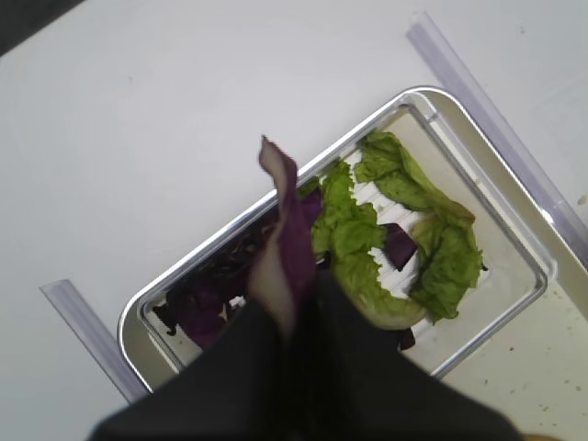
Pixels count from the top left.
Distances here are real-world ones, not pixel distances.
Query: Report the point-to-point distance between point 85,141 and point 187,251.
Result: 95 millimeters
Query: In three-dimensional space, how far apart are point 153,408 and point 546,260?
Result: 267 millimeters
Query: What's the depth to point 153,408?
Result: 60 millimeters
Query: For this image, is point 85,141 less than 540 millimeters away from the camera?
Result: yes
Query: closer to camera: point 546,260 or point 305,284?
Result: point 305,284
